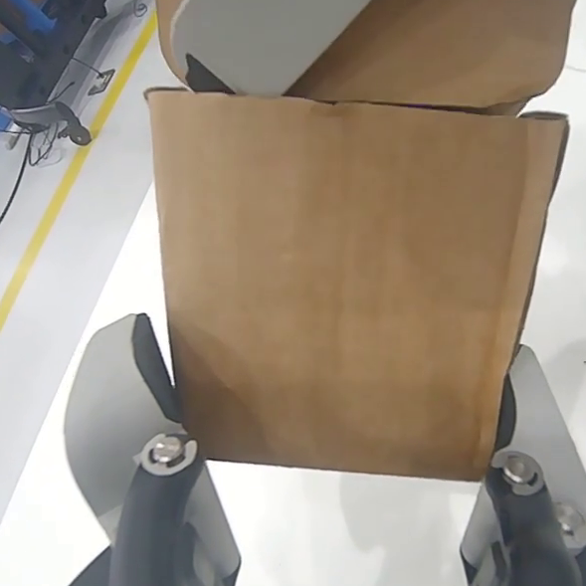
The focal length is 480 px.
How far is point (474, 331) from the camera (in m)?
0.106
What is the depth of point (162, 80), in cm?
178.0
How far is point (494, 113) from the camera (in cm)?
9.0
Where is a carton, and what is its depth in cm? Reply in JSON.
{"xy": [346, 276], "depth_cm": 10.3}
